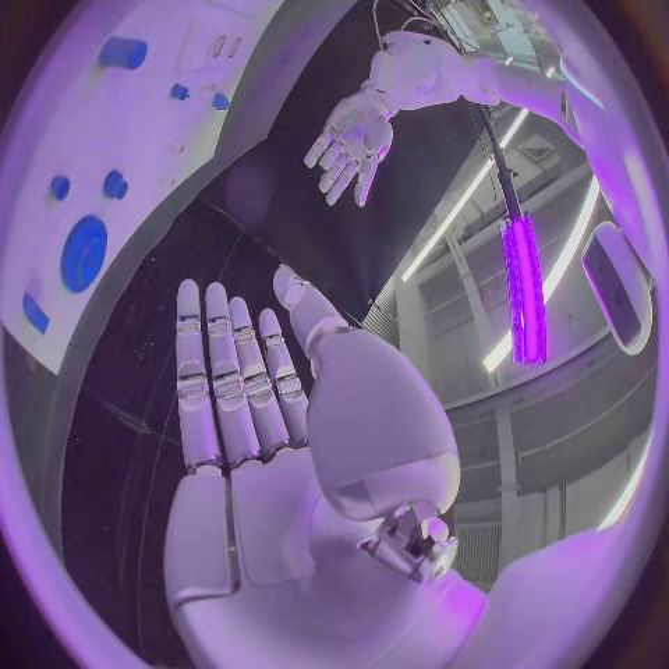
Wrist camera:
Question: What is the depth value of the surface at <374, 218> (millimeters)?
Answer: Around 1079 millimeters

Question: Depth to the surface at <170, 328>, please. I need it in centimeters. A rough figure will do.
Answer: Around 57 centimeters

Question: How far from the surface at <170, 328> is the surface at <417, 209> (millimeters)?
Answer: Around 1481 millimeters

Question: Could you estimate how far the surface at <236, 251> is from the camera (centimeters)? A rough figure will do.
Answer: Around 76 centimeters

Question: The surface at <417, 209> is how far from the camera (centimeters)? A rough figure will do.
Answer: Around 110 centimeters

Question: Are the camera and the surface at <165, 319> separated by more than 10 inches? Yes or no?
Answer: Yes

